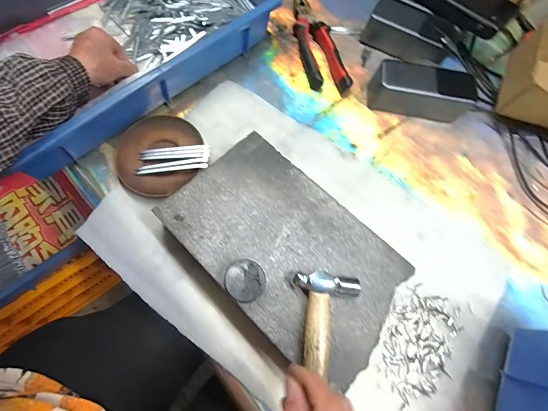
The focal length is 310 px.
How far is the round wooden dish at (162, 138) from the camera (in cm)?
42.2
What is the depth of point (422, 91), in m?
0.422
